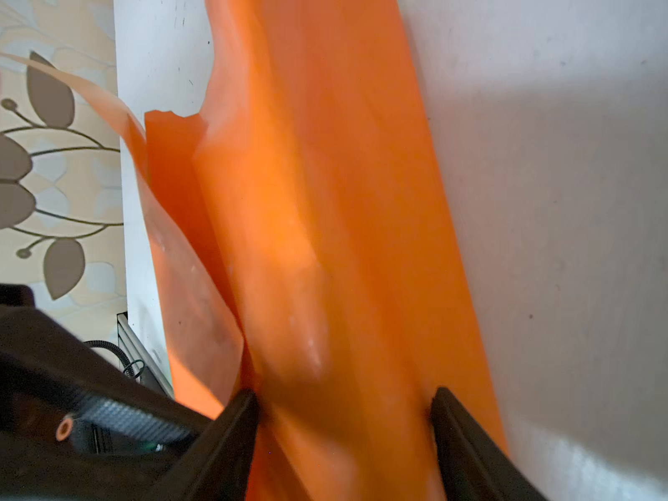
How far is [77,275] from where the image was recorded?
22.60 inches

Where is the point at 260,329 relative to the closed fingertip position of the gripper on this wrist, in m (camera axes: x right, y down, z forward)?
(-0.027, -0.024, 0.000)

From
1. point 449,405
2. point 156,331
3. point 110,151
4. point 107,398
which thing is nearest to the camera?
point 449,405

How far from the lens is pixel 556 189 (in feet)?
0.30

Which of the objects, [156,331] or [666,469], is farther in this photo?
[156,331]

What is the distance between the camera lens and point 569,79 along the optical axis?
8.7 centimetres

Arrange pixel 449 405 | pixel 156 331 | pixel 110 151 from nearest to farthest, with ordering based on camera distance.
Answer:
pixel 449 405
pixel 156 331
pixel 110 151

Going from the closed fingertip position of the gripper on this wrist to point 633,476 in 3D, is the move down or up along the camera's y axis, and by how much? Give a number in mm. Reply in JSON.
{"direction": "down", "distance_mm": 19}

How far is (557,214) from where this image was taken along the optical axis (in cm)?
9.3

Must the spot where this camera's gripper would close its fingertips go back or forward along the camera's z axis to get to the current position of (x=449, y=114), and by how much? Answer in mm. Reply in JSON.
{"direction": "forward", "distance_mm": 18}

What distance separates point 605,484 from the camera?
92 millimetres

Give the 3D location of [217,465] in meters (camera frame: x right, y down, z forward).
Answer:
(-0.028, 0.049, 0.071)

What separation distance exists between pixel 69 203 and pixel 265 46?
67.6 cm

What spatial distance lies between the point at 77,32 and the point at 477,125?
0.73m

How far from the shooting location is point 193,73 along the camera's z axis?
28.8 centimetres

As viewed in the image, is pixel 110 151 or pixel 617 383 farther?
pixel 110 151

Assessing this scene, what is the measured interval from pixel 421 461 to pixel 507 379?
5.2 centimetres

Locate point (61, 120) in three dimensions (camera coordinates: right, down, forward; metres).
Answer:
(-0.492, -0.220, 0.519)

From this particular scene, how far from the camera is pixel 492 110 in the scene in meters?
0.10

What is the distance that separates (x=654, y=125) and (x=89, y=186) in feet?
2.47

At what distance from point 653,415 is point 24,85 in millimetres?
792

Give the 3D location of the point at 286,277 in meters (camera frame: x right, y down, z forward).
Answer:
(-0.014, 0.008, 0.086)

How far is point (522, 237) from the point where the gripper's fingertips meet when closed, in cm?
8.6

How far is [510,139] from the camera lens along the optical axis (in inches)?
3.94

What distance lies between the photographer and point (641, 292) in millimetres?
82

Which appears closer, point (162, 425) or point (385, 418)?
point (385, 418)
